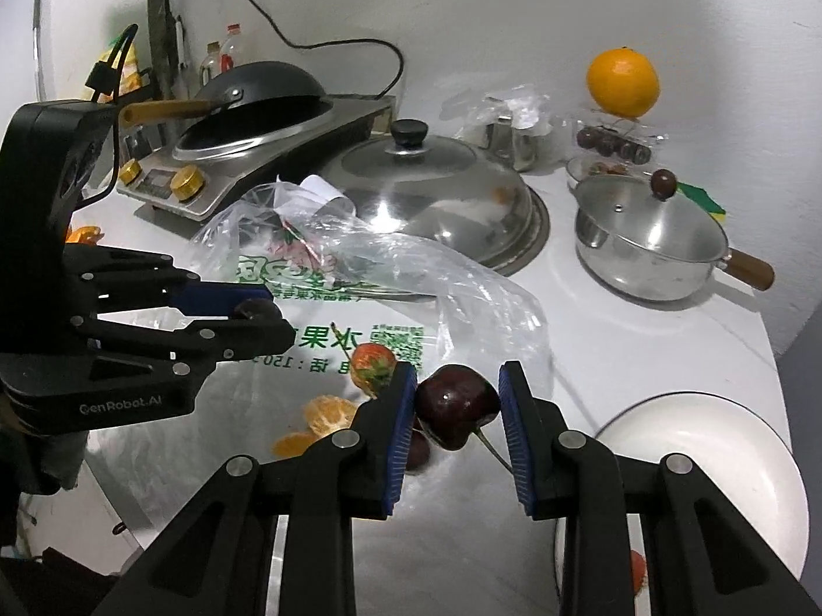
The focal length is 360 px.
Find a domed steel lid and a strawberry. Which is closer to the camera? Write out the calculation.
Domed steel lid: at (439, 193), depth ≈ 33.8 cm
Strawberry: at (373, 362), depth ≈ 21.2 cm
Depths: 21.2 < 33.8
Answer: strawberry
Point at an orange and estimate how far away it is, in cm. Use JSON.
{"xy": [622, 80], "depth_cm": 33.7}
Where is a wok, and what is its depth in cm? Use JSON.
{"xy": [258, 100], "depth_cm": 45.1}
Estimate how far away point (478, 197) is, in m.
0.347
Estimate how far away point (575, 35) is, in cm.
44.5
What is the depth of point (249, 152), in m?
0.367
